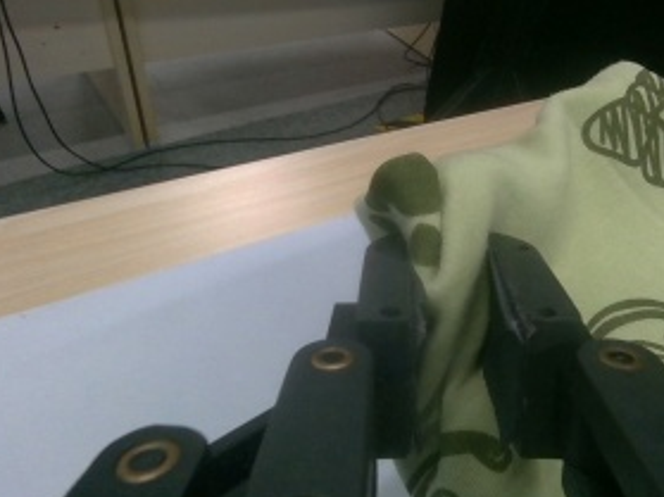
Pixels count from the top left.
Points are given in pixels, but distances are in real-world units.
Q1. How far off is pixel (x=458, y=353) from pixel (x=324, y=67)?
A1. 1.88 meters

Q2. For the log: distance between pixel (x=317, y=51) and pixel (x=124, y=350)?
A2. 1.85 meters

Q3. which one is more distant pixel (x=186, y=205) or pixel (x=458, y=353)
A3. pixel (x=186, y=205)

